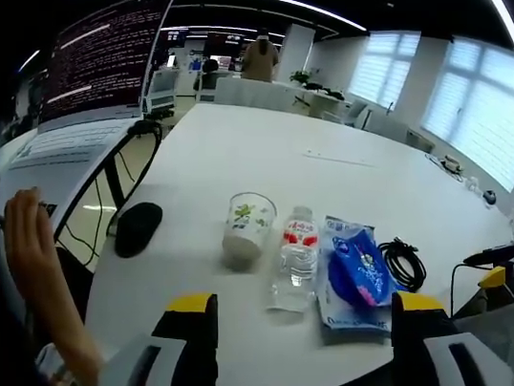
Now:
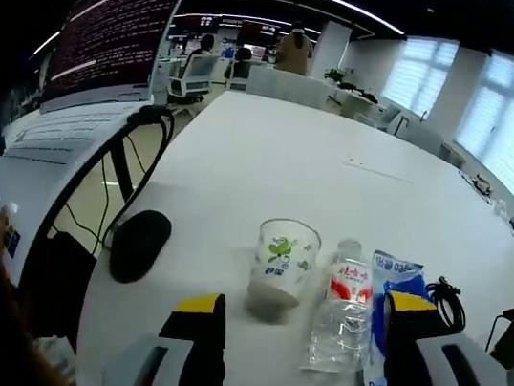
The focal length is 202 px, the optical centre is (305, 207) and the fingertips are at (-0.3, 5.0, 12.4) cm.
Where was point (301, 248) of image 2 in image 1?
[258, 211]
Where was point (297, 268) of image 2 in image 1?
[256, 224]
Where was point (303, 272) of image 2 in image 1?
[261, 227]
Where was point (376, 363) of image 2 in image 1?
[333, 302]
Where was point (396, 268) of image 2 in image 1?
[347, 229]
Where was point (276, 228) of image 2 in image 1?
[240, 200]
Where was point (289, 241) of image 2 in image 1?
[249, 206]
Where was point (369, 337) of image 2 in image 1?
[325, 282]
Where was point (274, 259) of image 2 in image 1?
[238, 219]
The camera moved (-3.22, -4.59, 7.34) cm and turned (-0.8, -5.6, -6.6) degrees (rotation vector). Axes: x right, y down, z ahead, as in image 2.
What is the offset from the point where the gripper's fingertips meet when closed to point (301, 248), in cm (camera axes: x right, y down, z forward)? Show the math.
In image 1: (258, 211)
Lens distortion: small
With the camera's turn undone = (258, 211) rotated by (0.8, 5.6, 6.6) degrees = (278, 204)
Disparity in y = 204 − 248 = -44 px
Pixels from centre = 204 − 207 = -3 px
Depth = (focal length × move down − pixels from centre × move ahead) / disparity = (202 × (-4.59) − (-3) × 7.34) / (-44) = (-927.18 − (-22.02)) / (-44) = -905.16 / (-44) = 20.6 cm
Right of the camera = (x − centre x) × depth / focal length = (301 − 305) × 20.6 / 202 = -0.4 cm
Down from the camera = (y − centre y) × depth / focal length = (248 − 207) × 20.6 / 202 = 4.2 cm
Offset = (right, down, depth) − fingertips = (-0.4, 4.2, 20.6) − (-0.3, 5.0, 12.4) = (-0.1, -0.8, 8.2) cm
Between the fingers? no
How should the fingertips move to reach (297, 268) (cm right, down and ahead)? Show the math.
In image 1: (256, 224)
Lens distortion: small
With the camera's turn undone = (256, 224) rotated by (0.8, 5.6, 6.6) degrees = (275, 216)
Disparity in y = 216 − 268 = -52 px
Pixels from centre = 216 − 207 = 9 px
Depth = (focal length × move down − pixels from centre × move ahead) / disparity = (202 × (-4.59) − 9 × 7.34) / (-52) = (-927.18 − 66.06) / (-52) = -993.24 / (-52) = 19.1 cm
Right of the camera ≈ -0.7 cm
Down from the camera ≈ 6.0 cm
Offset = (right, down, depth) − fingertips = (-0.7, 6.0, 19.1) − (-0.3, 5.0, 12.4) = (-0.4, 1.0, 6.7) cm
Between the fingers? no
